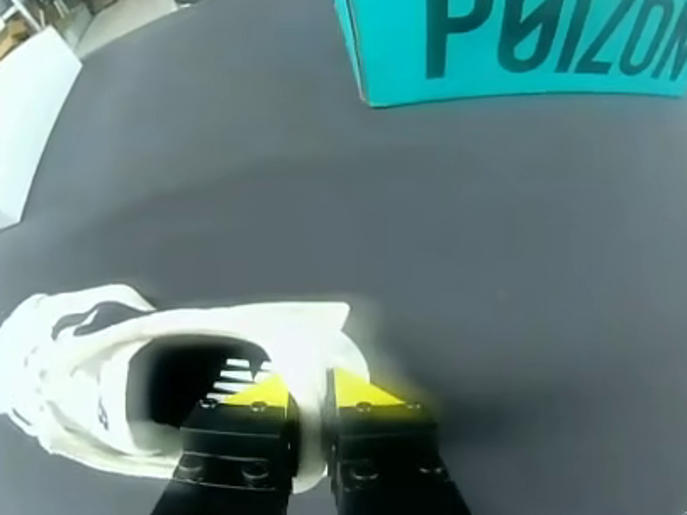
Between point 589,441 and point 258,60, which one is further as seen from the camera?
point 258,60

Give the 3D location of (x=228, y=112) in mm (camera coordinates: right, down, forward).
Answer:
(-104, -131, 294)

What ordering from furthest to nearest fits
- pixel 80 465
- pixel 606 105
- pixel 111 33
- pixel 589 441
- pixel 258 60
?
pixel 111 33 > pixel 258 60 > pixel 606 105 > pixel 80 465 > pixel 589 441

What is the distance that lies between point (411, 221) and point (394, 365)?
94mm

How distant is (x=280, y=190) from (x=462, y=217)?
130 millimetres

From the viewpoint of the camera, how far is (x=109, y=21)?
2.02 meters

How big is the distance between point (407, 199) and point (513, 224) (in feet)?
0.25

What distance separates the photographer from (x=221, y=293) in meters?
0.23

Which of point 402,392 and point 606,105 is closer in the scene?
point 402,392

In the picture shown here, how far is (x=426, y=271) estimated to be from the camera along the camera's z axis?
222 millimetres

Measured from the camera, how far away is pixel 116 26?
1.94 metres

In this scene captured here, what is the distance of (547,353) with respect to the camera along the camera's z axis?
193mm

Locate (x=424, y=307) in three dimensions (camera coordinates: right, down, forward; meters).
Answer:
(0.050, 0.031, 0.214)

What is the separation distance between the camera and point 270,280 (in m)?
0.23

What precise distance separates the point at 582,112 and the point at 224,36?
391mm

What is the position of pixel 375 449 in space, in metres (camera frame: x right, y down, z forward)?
(0.008, 0.046, 0.077)

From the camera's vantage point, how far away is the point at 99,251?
10.24 inches

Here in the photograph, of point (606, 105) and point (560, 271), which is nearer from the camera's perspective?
point (560, 271)

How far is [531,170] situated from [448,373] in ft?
0.52

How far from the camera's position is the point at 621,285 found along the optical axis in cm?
19.8

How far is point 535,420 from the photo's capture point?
0.590ft

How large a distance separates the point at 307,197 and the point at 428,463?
8.10 inches

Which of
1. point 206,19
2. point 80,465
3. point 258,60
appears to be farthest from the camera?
point 206,19
